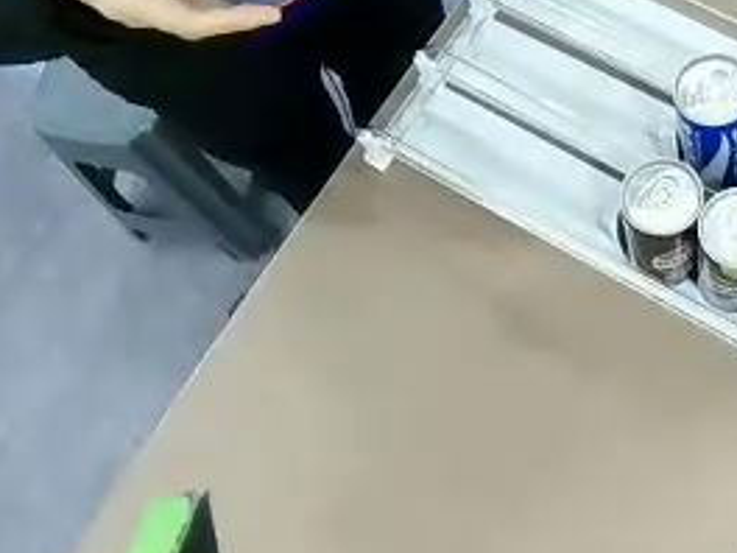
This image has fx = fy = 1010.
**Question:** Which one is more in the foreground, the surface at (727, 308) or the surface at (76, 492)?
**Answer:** The nearer one is the surface at (727, 308).

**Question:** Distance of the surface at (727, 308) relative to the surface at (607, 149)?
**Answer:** The distance is about 6.1 inches.

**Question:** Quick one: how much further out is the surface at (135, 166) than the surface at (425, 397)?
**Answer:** The surface at (135, 166) is farther by 31.2 inches.

